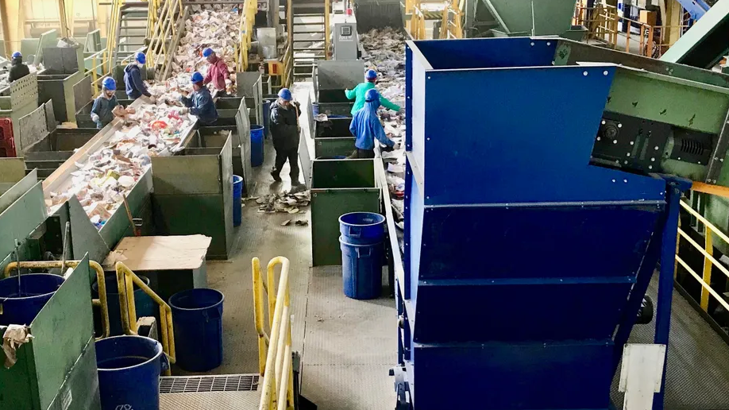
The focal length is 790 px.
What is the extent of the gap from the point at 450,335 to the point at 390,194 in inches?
145

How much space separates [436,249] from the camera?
4387 millimetres

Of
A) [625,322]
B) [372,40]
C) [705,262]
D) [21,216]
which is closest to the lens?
[625,322]

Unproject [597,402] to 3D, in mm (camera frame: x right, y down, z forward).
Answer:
(1502, 1273, 5166)

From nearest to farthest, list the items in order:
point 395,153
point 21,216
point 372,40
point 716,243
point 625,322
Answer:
point 625,322, point 21,216, point 716,243, point 395,153, point 372,40

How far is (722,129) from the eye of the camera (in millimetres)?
4088

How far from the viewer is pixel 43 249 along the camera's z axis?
6.33 meters

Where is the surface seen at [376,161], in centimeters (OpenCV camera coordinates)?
(14, -50, 920)

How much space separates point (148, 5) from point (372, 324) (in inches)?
495

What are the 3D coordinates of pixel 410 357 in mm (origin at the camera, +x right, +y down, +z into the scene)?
(305, 1005, 5233)

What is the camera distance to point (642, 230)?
4.32 m

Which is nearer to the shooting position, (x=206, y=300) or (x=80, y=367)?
(x=80, y=367)

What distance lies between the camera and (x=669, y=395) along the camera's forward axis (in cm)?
626

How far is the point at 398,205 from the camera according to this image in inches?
326

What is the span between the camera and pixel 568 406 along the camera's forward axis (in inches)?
204

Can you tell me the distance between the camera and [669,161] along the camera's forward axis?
13.7 feet

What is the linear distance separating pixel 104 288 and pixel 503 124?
3.55 meters

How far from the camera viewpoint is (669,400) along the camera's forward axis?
20.3ft

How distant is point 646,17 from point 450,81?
65.3 feet

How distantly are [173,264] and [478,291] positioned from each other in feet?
11.3

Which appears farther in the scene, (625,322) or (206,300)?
(206,300)

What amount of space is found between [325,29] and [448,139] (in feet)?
46.7
